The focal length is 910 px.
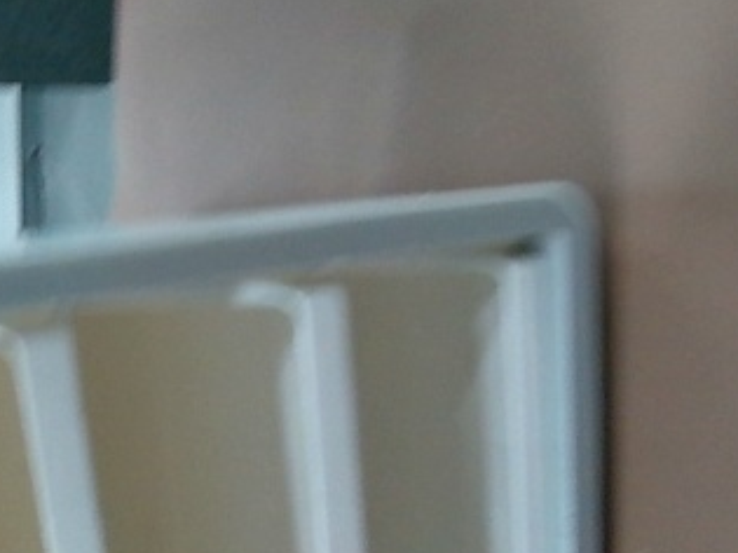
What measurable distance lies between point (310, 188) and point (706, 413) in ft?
0.714

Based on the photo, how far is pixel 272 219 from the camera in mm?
218

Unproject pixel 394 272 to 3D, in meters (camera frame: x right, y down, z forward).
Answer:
(0.006, -0.001, 0.241)

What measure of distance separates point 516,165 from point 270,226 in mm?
110

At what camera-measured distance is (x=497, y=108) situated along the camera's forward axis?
30.3cm

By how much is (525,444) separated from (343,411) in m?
0.068

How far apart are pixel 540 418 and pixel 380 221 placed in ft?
0.272

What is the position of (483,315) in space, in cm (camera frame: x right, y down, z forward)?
(3.3, 1.2, 26.9)

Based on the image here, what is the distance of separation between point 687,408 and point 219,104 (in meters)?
0.319

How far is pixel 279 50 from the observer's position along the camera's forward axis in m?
0.426

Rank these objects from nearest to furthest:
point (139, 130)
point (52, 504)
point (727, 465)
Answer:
point (52, 504), point (727, 465), point (139, 130)

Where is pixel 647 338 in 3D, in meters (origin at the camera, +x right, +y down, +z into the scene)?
(0.077, 0.018, 0.258)

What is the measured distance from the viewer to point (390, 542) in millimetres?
268

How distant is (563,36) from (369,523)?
0.499 ft

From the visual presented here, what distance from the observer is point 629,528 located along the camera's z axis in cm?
26.8

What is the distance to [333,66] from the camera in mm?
387

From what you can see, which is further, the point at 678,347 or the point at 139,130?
the point at 139,130

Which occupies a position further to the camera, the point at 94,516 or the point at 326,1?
the point at 326,1

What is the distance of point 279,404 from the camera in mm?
238

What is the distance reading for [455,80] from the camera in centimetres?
32.0

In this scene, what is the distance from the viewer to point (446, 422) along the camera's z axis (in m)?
0.272

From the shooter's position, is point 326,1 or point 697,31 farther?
point 326,1

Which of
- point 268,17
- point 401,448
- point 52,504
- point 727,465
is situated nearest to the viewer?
point 52,504
